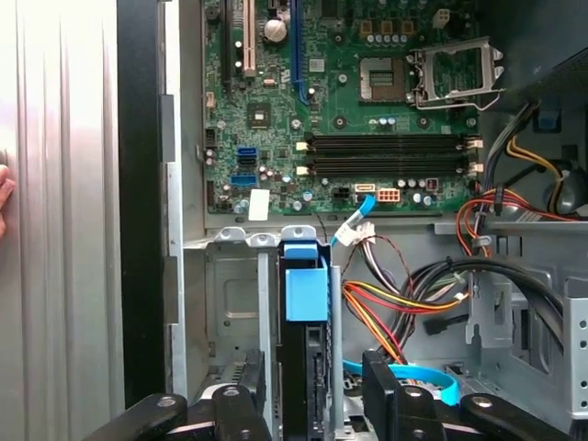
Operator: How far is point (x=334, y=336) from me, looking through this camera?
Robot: 0.191m
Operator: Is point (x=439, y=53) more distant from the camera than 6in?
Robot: yes
